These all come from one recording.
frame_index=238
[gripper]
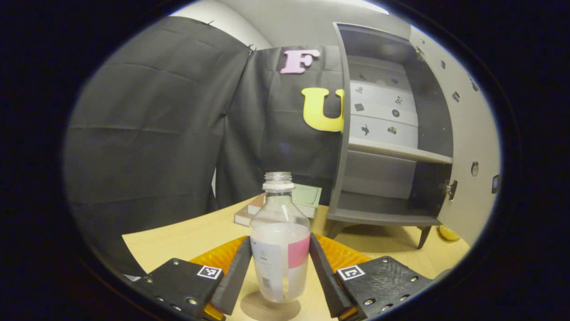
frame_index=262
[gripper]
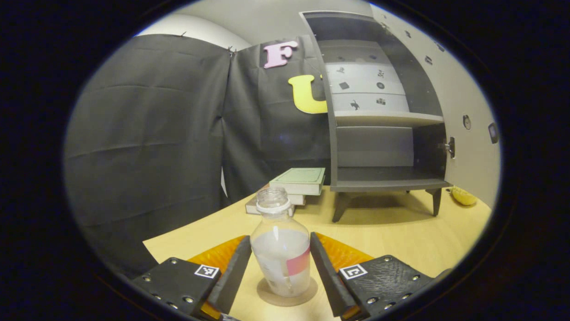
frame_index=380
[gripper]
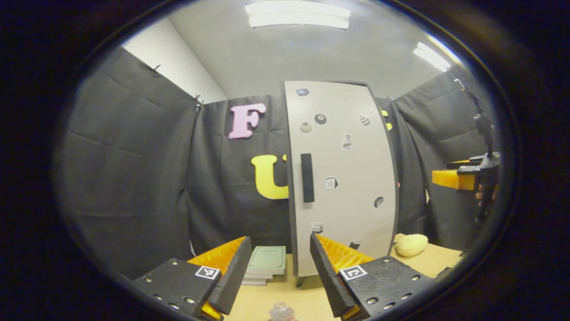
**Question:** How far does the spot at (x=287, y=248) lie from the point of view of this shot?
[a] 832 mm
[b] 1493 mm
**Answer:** [a]

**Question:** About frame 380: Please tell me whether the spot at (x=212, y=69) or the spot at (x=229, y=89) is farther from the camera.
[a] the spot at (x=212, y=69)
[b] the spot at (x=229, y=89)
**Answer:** [b]

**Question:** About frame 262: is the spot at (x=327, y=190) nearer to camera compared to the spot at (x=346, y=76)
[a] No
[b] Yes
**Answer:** [a]

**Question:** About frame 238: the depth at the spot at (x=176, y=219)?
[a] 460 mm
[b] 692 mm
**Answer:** [b]

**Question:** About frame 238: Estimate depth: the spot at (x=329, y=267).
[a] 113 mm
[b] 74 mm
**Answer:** [b]

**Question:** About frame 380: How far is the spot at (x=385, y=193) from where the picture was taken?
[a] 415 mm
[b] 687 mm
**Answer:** [a]

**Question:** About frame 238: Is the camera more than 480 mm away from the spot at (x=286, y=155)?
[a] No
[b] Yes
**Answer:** [b]

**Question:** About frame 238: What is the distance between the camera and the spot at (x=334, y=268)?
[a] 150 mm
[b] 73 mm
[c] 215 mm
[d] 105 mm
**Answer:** [b]

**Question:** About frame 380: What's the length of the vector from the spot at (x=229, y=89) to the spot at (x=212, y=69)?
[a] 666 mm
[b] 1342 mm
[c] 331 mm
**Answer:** [a]

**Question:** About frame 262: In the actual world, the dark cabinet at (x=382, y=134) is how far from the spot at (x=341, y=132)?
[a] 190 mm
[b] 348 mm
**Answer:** [a]

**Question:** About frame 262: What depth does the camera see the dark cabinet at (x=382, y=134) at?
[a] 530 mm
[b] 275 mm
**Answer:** [a]

